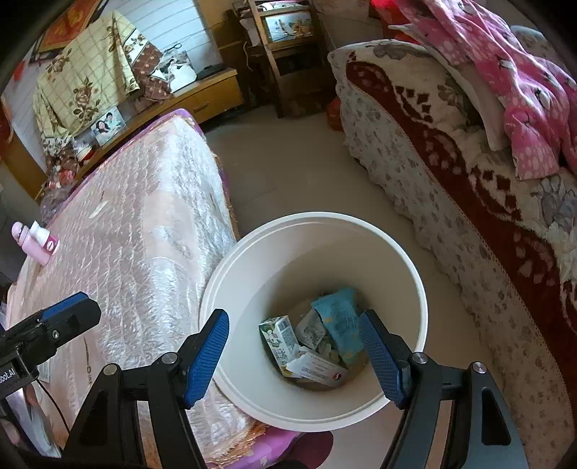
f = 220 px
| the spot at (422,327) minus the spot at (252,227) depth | -61.3 cm |
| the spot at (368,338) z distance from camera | 9.7 cm |
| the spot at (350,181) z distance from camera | 80.9 cm |
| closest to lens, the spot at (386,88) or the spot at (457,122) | the spot at (457,122) |
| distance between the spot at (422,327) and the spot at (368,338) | 14.1 cm |
